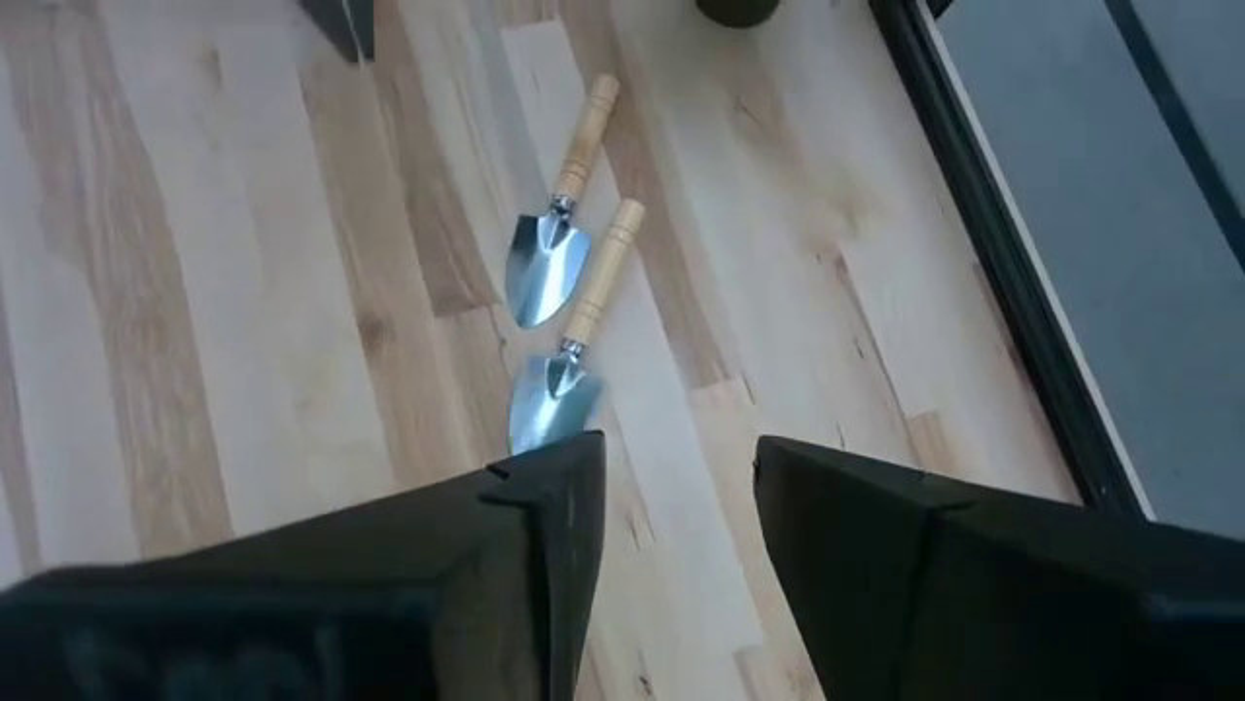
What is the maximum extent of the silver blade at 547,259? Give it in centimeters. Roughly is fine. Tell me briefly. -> Roughly 7 cm at its longest.
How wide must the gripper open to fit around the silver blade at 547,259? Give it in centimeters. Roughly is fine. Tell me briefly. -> Approximately 4 cm.
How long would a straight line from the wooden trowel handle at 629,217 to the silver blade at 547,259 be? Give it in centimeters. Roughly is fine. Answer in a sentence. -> I get 6 cm.
